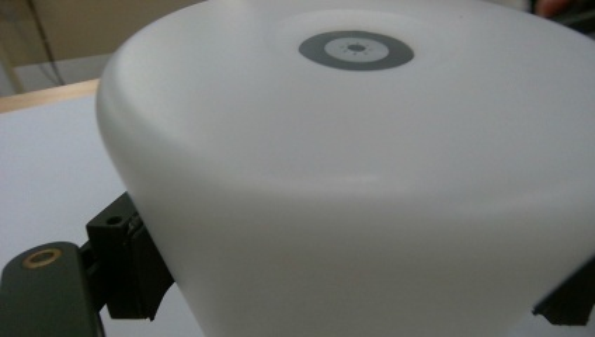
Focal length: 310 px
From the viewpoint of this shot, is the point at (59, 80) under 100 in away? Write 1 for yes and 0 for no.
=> 1
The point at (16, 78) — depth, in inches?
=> Roughly 49.9 in.
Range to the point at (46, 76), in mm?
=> Somewhere near 1302 mm.
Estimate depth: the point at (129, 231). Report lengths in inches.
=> Somewhere near 3.0 in.
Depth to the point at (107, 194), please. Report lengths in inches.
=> It's roughly 9.0 in from the lens.
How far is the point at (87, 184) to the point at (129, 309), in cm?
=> Straight line: 19.5 cm.
